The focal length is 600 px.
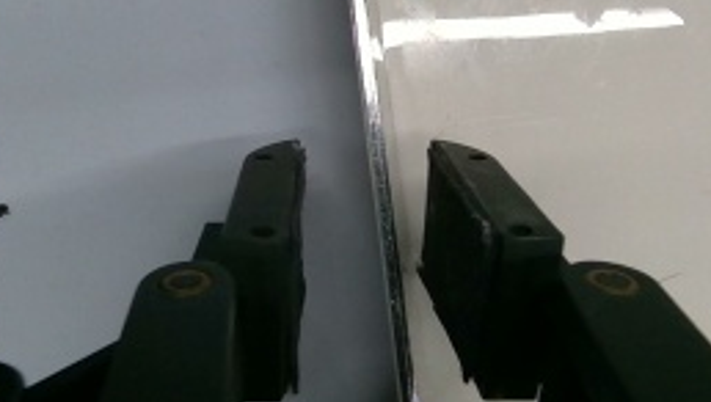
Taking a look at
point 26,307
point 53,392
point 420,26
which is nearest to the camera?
point 53,392

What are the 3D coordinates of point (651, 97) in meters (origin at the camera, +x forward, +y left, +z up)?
(0.129, -0.063, 0.022)

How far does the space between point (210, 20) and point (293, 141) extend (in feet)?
0.098

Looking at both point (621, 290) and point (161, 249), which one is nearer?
point (621, 290)

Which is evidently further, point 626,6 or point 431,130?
point 626,6

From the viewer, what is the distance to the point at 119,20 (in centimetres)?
11.2

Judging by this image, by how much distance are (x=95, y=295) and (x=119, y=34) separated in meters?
0.049

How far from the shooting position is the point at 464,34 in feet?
0.408

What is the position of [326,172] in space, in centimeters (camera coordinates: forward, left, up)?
(11.1, 0.6, 0.5)

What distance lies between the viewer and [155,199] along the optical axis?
0.109 metres

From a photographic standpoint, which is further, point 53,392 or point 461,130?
point 461,130

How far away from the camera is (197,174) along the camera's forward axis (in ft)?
0.364

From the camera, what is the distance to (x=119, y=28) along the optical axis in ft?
0.366

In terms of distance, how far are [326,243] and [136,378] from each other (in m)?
0.052

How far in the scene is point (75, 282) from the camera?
0.105 metres

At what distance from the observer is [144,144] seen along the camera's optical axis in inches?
4.32

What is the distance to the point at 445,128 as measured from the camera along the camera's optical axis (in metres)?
0.112

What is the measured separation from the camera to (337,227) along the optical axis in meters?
0.105

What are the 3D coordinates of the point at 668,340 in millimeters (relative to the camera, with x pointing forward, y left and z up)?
(63, -32, -14)

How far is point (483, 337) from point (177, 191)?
0.203 feet

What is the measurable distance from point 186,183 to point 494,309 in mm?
62

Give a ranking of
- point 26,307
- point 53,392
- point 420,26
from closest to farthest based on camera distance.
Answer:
point 53,392, point 26,307, point 420,26
